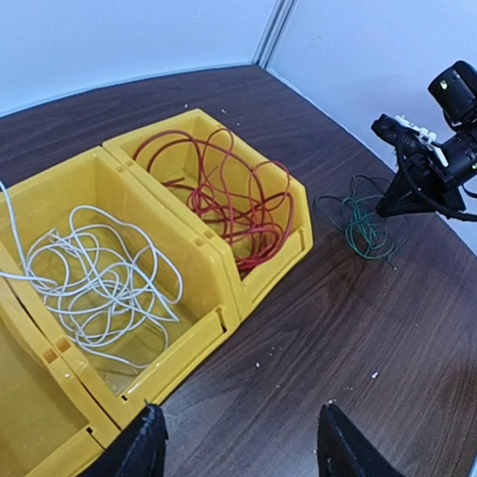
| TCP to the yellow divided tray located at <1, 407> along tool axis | 0.053 metres |
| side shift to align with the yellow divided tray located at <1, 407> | left 0.172 metres |
